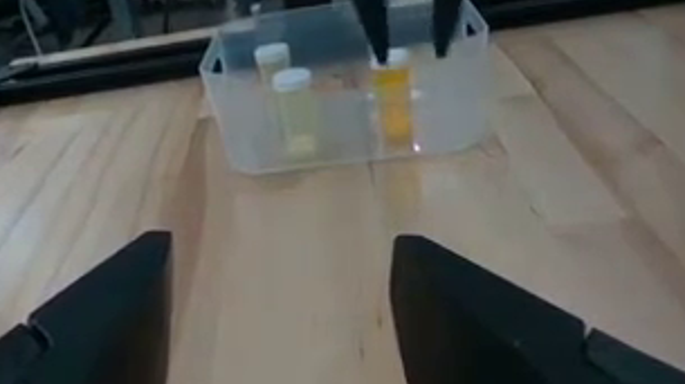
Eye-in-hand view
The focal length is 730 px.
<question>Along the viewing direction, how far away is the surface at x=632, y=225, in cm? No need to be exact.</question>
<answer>~43 cm.</answer>
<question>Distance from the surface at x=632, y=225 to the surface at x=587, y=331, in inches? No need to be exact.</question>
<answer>~14 in.</answer>
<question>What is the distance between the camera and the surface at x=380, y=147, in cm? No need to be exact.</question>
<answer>~52 cm.</answer>
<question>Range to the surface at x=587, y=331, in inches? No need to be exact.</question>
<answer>~3 in.</answer>
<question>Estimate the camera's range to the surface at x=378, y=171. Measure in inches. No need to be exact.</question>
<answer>~20 in.</answer>
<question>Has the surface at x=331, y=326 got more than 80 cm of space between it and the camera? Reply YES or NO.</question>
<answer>NO.</answer>
